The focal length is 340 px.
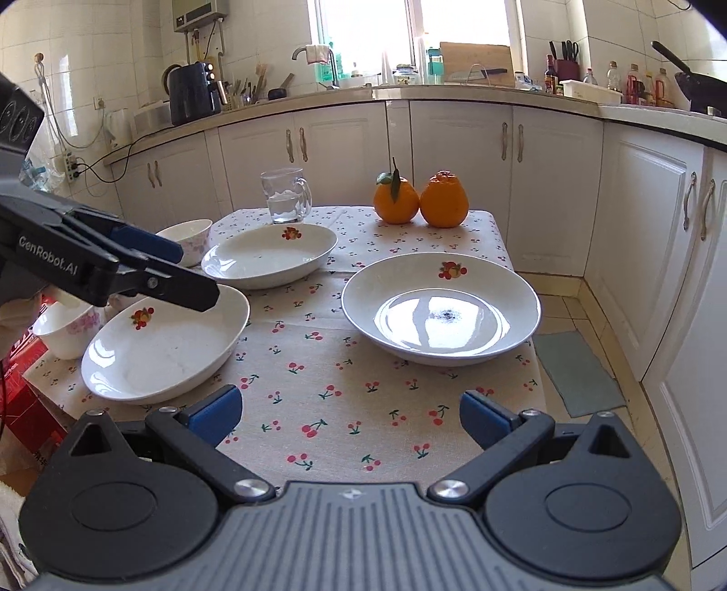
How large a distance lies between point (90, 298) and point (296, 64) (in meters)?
1.868

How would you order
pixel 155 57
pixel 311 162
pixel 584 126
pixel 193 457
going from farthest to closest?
pixel 155 57 → pixel 311 162 → pixel 584 126 → pixel 193 457

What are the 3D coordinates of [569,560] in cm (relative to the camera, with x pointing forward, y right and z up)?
(3.3, 3.3, -3.8)

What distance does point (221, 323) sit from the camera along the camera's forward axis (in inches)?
12.65

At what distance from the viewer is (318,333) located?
315mm

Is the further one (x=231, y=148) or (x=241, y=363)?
(x=231, y=148)

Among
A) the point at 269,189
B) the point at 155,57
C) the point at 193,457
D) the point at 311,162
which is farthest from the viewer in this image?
the point at 155,57

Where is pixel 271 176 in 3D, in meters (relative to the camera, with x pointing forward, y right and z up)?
(0.581, -0.150, 0.253)

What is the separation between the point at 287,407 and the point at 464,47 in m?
1.717

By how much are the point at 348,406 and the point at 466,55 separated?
1.668 m

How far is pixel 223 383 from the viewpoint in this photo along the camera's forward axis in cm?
26.3

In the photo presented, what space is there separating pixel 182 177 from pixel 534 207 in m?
1.595

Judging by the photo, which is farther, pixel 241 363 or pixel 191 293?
pixel 241 363

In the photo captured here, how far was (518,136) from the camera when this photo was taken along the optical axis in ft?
3.263

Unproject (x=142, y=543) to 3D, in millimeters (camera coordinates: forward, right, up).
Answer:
(37, -34, -37)

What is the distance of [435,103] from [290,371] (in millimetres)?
1145

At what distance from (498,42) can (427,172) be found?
3.136 feet

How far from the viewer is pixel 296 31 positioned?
1320 millimetres

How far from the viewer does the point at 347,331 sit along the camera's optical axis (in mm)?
315

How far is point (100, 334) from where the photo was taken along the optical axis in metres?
0.284

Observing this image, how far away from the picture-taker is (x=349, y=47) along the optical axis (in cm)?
138.6

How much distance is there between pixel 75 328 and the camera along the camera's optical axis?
0.274m
